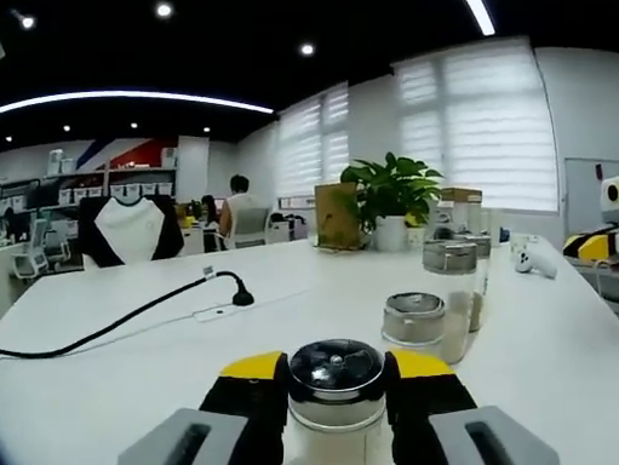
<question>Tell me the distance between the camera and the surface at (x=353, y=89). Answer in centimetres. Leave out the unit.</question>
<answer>295</answer>
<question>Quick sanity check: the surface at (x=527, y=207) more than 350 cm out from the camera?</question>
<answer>no</answer>
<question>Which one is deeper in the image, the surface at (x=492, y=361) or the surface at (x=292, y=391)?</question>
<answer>surface at (x=492, y=361)</answer>
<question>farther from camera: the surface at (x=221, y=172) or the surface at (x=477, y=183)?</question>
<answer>surface at (x=221, y=172)</answer>
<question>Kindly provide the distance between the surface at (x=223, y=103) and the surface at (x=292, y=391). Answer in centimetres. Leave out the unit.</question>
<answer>395</answer>
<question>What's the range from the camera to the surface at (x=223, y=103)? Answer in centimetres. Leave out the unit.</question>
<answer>327</answer>
